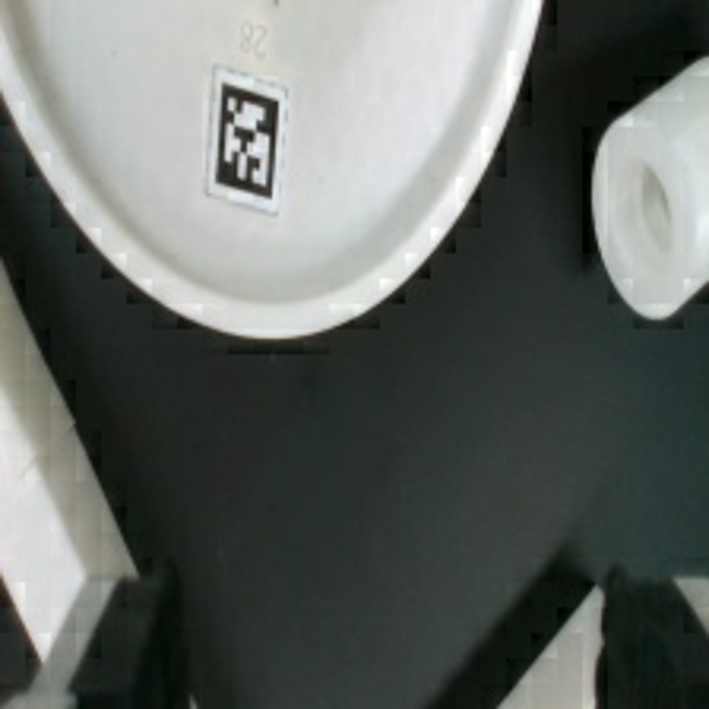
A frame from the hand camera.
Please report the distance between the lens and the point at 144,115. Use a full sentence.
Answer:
The point at 144,115 is at a depth of 174 mm.
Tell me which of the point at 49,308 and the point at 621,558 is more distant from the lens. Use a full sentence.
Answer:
Comparing the point at 49,308 with the point at 621,558, the object at greater depth is the point at 621,558.
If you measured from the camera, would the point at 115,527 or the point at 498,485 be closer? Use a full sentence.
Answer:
Of the point at 498,485 and the point at 115,527, the one nearer the lens is the point at 115,527.
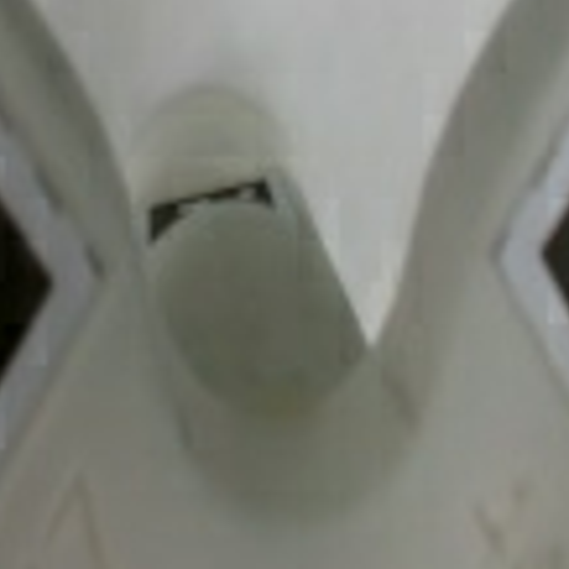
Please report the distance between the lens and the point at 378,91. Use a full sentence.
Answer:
The point at 378,91 is at a depth of 175 mm.
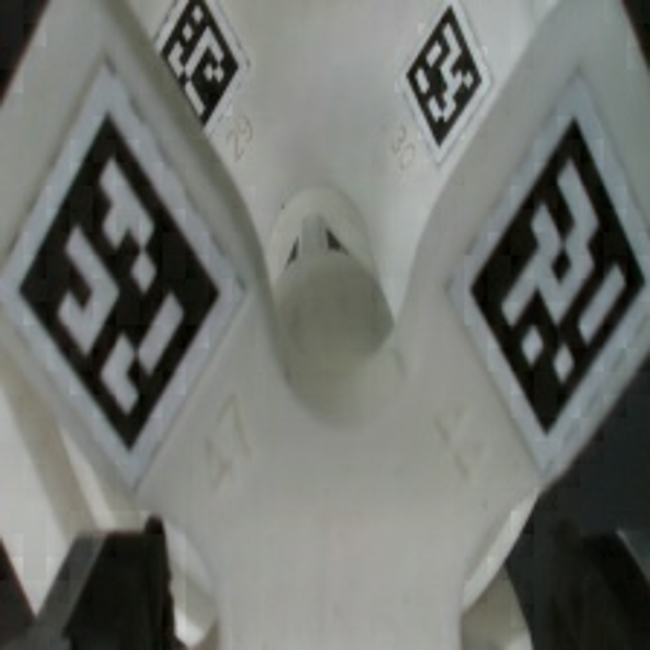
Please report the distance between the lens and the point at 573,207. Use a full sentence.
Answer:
The point at 573,207 is at a depth of 67 mm.
